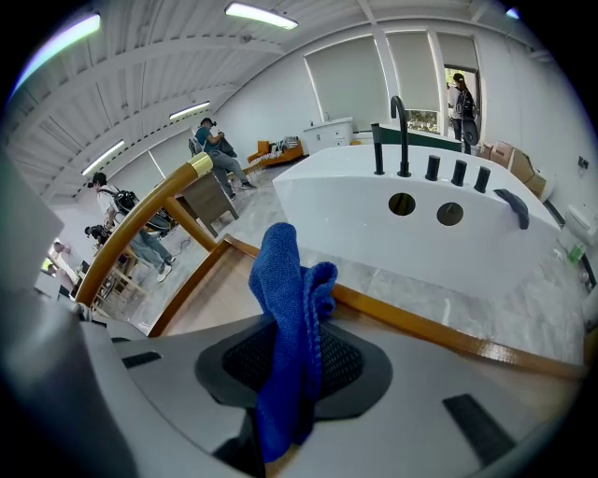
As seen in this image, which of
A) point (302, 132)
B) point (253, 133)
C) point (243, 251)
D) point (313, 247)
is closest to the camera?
point (243, 251)

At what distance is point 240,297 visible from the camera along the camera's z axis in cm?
14.5

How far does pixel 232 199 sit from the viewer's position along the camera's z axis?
2712mm

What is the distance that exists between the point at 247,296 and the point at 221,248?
4.31 inches

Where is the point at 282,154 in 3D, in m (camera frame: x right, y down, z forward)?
(-0.355, -2.261, 3.086)

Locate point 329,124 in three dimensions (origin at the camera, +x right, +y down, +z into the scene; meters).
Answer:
(0.627, -2.394, 2.223)

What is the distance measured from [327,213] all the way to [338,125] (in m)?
2.66

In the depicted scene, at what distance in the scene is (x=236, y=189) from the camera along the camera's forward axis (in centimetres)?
319.7

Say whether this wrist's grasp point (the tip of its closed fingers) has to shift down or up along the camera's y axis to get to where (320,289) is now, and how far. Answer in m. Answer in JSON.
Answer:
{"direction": "up", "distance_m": 0.024}

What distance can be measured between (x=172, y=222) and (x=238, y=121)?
3.58m

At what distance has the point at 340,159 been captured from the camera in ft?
2.41

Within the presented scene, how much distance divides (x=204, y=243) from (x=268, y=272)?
0.546ft

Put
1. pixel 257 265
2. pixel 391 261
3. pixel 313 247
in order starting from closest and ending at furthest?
pixel 257 265, pixel 391 261, pixel 313 247

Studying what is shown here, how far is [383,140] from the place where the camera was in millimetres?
1374

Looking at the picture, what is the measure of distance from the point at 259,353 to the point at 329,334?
0.04 m

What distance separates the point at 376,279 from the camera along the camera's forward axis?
75.7 centimetres

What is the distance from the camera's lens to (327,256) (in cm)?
97.9

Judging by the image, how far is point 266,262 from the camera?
0.10 meters

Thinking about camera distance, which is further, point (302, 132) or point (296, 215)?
point (302, 132)

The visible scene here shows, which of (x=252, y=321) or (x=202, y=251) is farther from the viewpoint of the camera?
(x=202, y=251)

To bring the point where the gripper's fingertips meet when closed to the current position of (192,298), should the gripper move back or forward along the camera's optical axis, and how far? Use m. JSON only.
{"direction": "forward", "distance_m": 0.065}

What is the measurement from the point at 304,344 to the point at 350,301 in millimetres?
48

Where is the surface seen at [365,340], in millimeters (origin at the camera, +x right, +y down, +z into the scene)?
(36, 48, 62)

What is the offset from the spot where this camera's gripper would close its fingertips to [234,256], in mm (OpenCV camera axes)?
(-83, -40, 88)

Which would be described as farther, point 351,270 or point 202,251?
point 202,251

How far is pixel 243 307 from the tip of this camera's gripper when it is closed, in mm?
57

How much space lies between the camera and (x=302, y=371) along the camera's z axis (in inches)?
3.24
